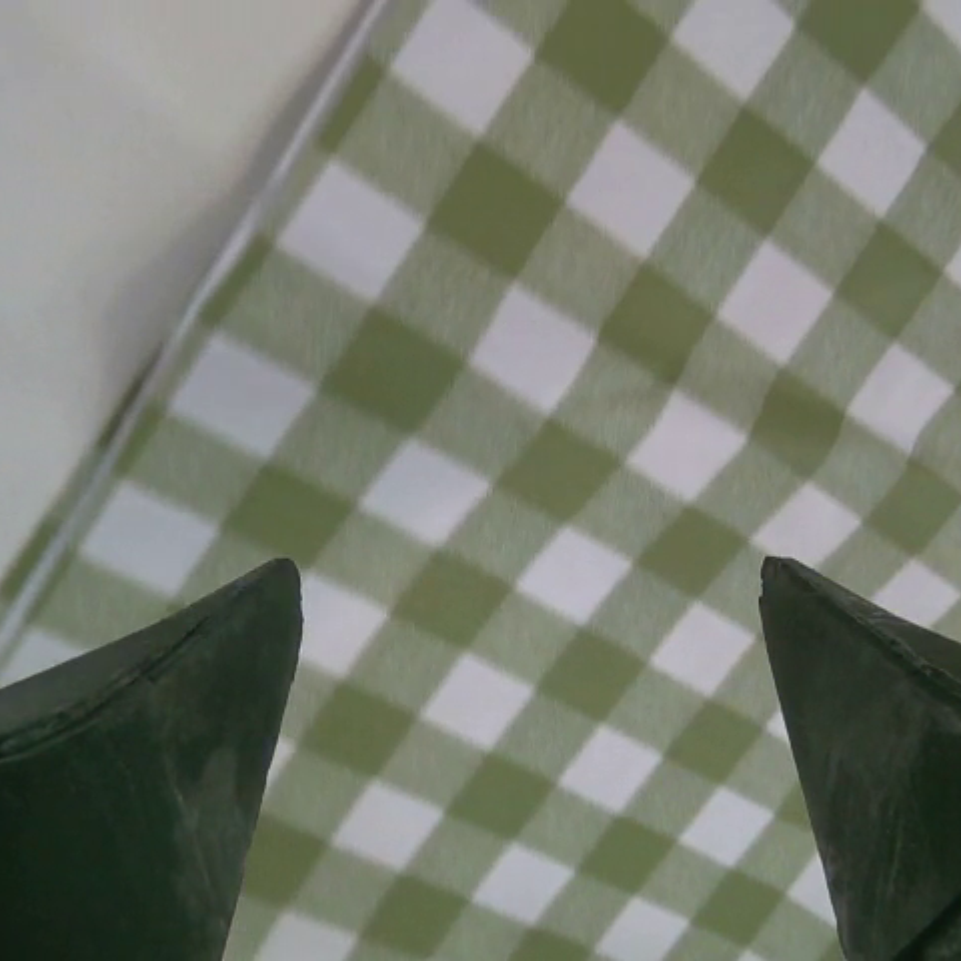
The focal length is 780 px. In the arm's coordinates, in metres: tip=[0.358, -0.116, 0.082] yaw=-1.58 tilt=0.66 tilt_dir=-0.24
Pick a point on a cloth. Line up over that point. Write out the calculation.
Cloth: pixel (625, 301)
Where the gripper would land: (489, 494)
Gap right in the image ≈ 0.038 m
Gap up in the image ≈ 0.050 m
Image right, in the arm's axes = (cos(yaw), sin(yaw)) = (cos(-1.58), sin(-1.58)) = (-0.009, -1.000)
Image up, in the arm's axes = (-sin(yaw), cos(yaw)) = (1.000, -0.009)
Move = gap right · image right + gap up · image up = 0.038 · (-0.009, -1.000) + 0.050 · (1.000, -0.009) = (0.050, -0.038) m
New position = tip + move = (0.358, -0.116) + (0.050, -0.038) = (0.408, -0.154) m
Distance to move = √(0.050² + (-0.038)²) = 0.063 m
Lined up already (within 0.02 m)? 0.063 ≥ 0.02, so no
